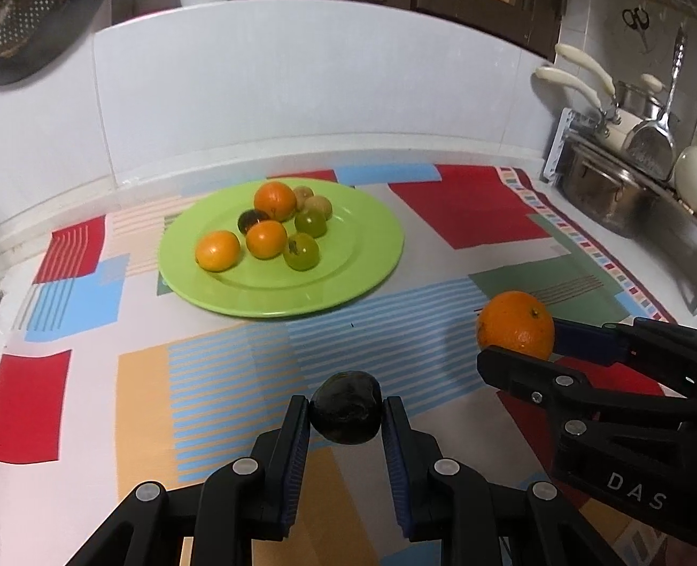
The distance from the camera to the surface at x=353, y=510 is 5.3 in.
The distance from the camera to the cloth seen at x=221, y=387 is 7.2 in.
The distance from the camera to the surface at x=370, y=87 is 14.7 in.
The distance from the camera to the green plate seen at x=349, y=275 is 9.9 in.
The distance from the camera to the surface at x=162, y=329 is 8.5 in.
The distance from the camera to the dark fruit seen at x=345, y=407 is 4.1 in.
